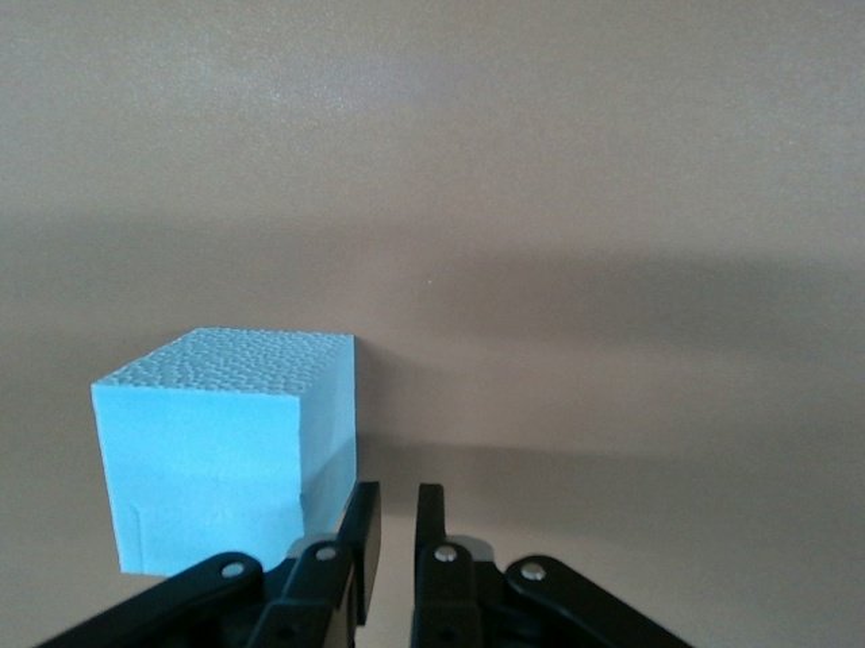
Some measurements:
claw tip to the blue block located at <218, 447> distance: 0.06 m.
